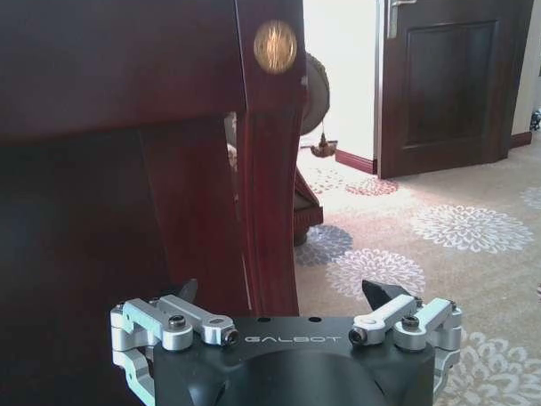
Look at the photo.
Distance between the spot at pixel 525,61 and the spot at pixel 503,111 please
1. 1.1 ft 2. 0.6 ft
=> 1
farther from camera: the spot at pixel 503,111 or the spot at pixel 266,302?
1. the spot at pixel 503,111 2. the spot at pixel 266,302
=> 1
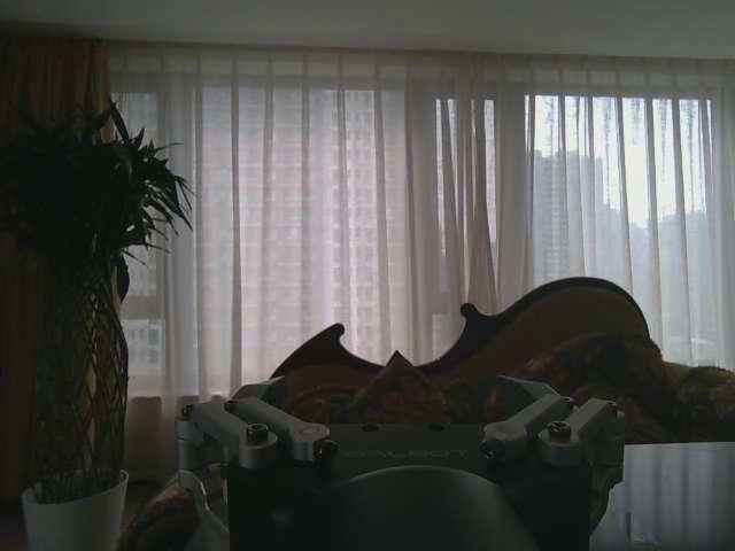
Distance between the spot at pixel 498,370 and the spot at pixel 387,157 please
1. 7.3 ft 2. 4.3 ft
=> 2
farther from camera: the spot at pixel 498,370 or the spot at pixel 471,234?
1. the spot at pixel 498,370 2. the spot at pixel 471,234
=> 2
